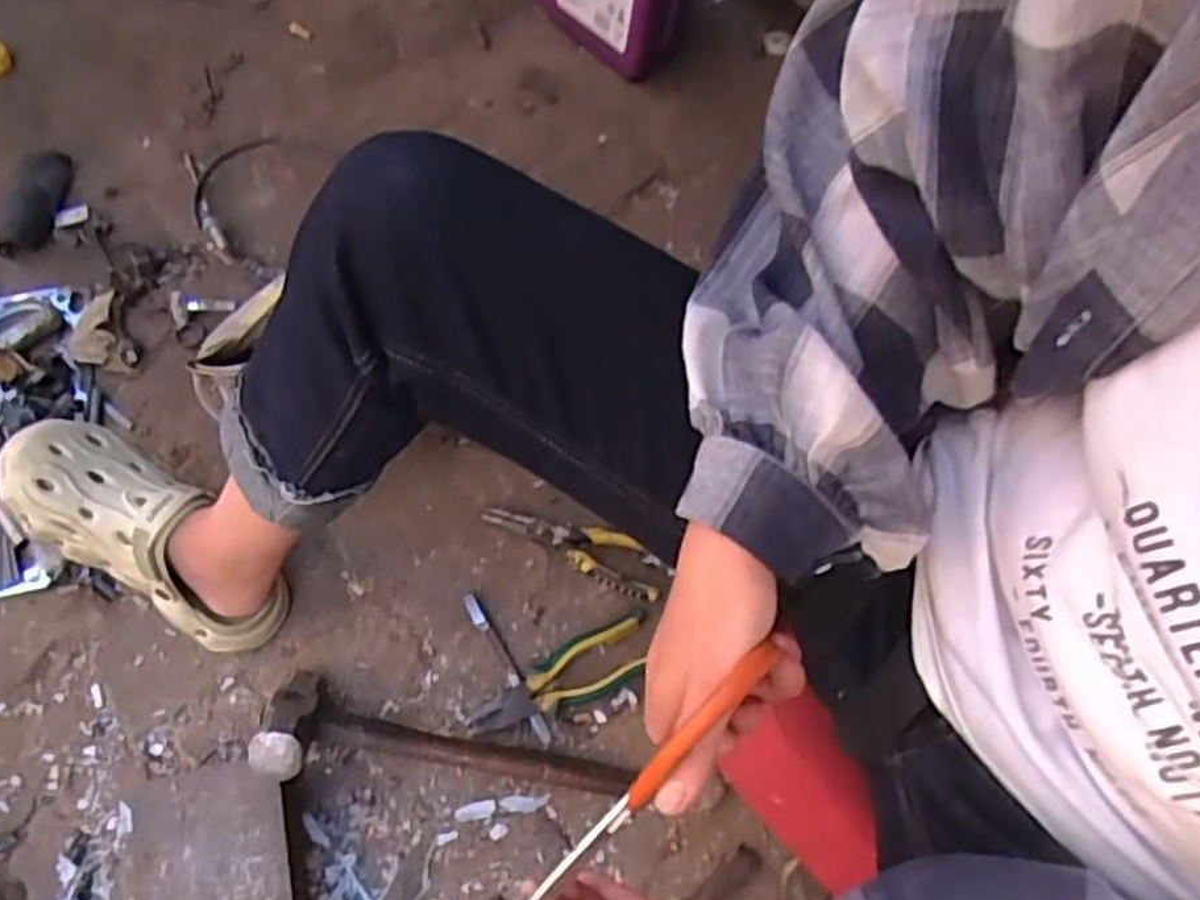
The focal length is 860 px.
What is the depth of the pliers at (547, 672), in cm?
78.7
